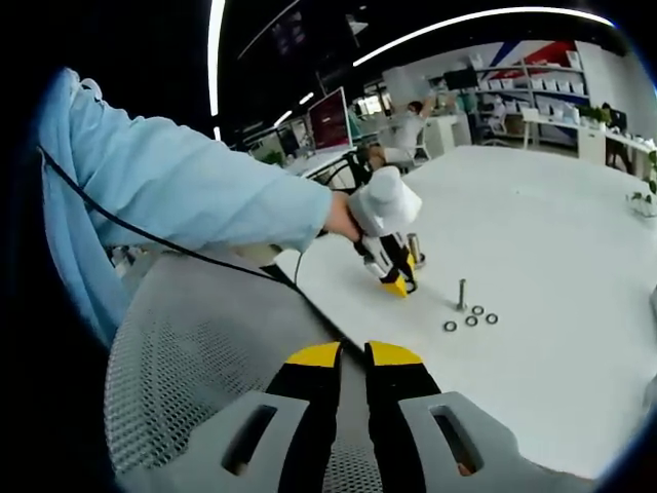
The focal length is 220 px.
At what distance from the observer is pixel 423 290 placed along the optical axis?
348mm

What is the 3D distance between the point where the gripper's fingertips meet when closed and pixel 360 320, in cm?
22.6

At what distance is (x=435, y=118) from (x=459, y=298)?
370.7 cm

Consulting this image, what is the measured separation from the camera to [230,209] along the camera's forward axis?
0.695 feet

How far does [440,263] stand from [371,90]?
5.563 m

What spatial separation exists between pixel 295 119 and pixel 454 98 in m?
3.621

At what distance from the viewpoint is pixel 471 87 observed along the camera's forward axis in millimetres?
2576

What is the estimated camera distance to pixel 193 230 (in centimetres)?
20.1

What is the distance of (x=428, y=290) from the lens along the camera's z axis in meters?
0.343

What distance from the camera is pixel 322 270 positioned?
0.508 meters

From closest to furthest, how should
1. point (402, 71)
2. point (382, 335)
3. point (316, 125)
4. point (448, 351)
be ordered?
point (448, 351) → point (382, 335) → point (316, 125) → point (402, 71)

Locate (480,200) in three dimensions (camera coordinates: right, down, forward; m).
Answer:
(0.387, -0.131, 0.510)

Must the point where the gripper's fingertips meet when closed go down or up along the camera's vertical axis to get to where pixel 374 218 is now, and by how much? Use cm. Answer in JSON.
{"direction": "up", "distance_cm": 9.2}

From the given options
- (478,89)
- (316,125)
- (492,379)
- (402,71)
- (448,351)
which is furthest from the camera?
(402,71)

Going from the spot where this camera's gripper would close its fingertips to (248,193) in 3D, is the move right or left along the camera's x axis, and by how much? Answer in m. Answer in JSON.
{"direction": "left", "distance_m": 0.115}

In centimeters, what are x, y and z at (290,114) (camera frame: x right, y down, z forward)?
(-125.4, -321.0, 445.0)

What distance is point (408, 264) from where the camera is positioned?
34.9 centimetres

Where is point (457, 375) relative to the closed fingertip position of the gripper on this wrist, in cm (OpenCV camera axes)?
(13.0, 10.2, 7.9)

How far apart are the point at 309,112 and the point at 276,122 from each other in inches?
174.50

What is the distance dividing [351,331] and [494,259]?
0.948 ft

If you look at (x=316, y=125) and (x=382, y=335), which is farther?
(x=316, y=125)

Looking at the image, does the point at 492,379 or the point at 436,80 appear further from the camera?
the point at 436,80

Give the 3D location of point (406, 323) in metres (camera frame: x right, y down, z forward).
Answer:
(0.097, 0.114, 0.307)

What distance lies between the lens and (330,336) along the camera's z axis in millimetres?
350

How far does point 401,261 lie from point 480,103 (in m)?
4.924

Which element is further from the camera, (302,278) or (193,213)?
(302,278)

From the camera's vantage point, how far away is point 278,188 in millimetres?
243
